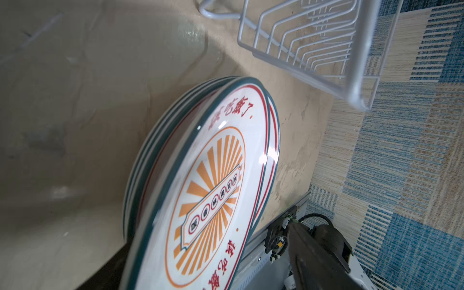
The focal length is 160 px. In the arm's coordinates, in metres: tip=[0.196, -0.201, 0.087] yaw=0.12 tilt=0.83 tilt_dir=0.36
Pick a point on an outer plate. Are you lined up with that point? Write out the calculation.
Outer plate: pixel (163, 250)
Going straight down, the gripper lands at: (194, 212)
Gap right in the picture ~ -0.028 m
Gap up in the picture ~ 0.000 m
Picture right, in the arm's axes = (cos(yaw), sin(yaw)) = (cos(0.12), sin(0.12)) = (0.993, 0.120)
Picture up, in the arm's axes = (-sin(yaw), cos(yaw)) = (-0.120, 0.993)
Move = gap right * picture right + gap up * picture up = -0.028 * (0.993, 0.120) + 0.000 * (-0.120, 0.993) = (-0.028, -0.003) m
Target = tip + move = (0.196, -0.201) + (-0.028, -0.003) = (0.168, -0.204) m
Length of the move = sqrt((-0.028)**2 + (-0.003)**2) = 0.028 m
Lined up (within 0.02 m)? 0.028 >= 0.02, so no
